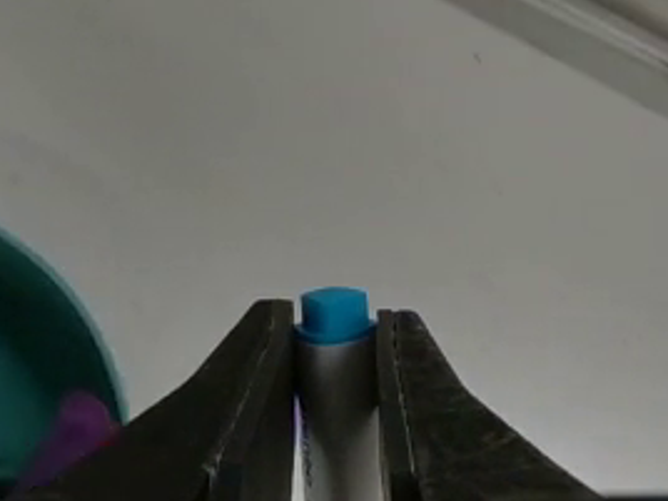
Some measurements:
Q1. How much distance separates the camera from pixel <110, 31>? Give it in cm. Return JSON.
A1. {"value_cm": 38.2}

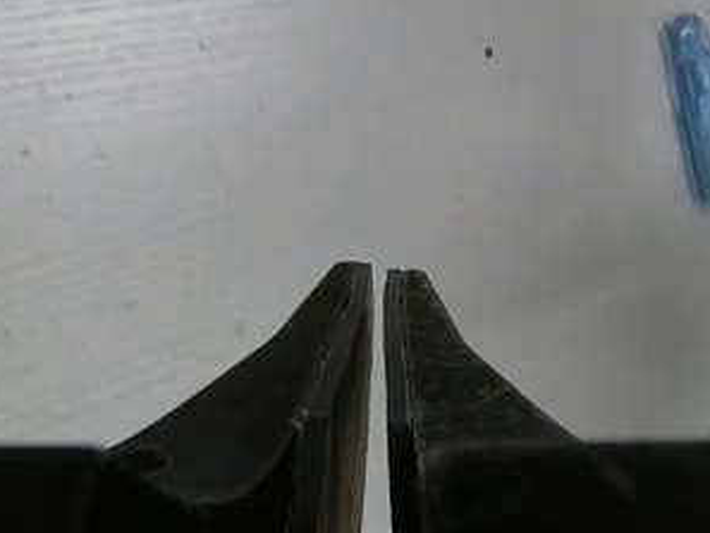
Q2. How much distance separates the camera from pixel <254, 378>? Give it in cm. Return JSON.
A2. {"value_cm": 9.8}

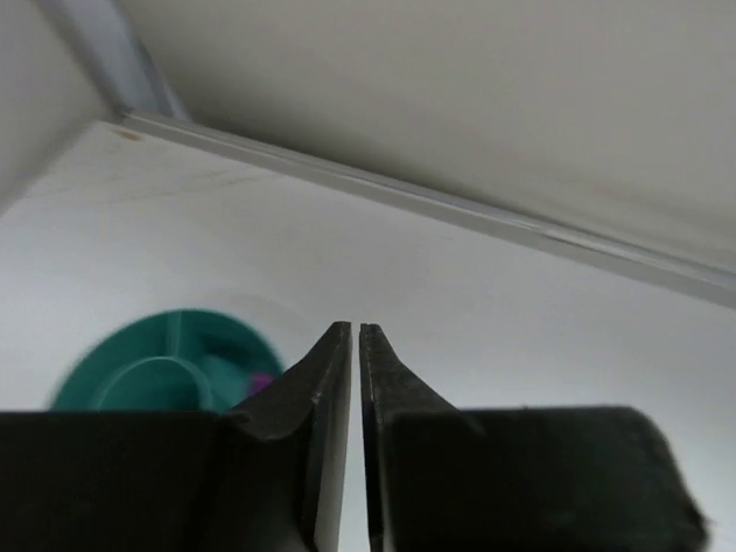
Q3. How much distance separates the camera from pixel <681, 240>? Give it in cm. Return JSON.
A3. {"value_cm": 42.0}

